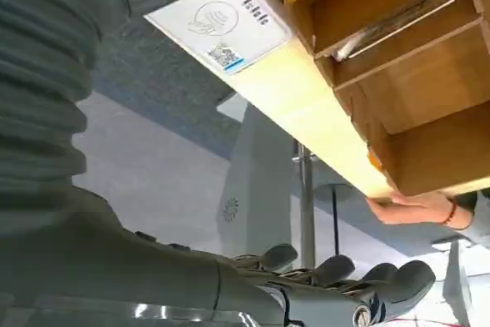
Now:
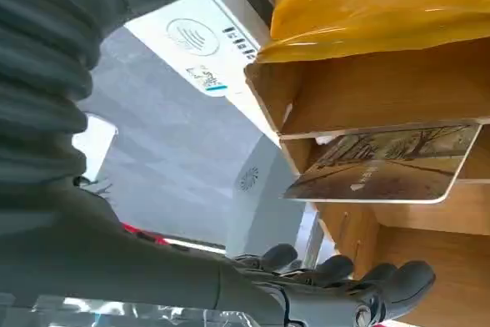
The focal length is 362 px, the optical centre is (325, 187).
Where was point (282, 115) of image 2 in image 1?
[311, 41]
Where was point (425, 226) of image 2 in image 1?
[425, 120]
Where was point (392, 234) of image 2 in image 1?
[402, 140]
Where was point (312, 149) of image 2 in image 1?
[335, 67]
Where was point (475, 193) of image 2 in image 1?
[455, 73]
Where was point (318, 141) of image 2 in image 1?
[339, 56]
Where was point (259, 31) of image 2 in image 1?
out of view
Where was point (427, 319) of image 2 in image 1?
[452, 179]
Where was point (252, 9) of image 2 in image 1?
out of view
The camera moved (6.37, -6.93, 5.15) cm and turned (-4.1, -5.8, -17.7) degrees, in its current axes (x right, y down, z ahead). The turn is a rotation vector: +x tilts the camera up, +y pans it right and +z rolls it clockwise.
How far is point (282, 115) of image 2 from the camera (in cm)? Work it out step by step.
In image 1: (311, 41)
Lens distortion: small
Without the rotation = (311, 41) rotated by (4.1, 5.8, 17.7) degrees = (398, 18)
Shift in x = 398 − 282 = 116 px
Pixels from centre = 398 − 325 = 73 px
Depth = (focal length × move right − pixels from centre × move ahead) / shift = (362 × 6.37 − 73 × 5.15) / 116 = (2305.94 − 375.95) / 116 = 1929.99 / 116 = 16.6 cm
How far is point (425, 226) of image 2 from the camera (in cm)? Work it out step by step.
In image 1: (425, 120)
Lens distortion: small
Without the rotation = (425, 120) rotated by (4.1, 5.8, 17.7) degrees = (488, 132)
Shift in y = 132 − 226 = -94 px
Pixels from centre = 132 − 187 = -55 px
Depth = (focal length × move down − pixels from centre × move ahead) / shift = (362 × (-6.93) − (-55) × 5.15) / (-94) = (-2508.66 − (-283.25)) / (-94) = -2225.41 / (-94) = 23.7 cm
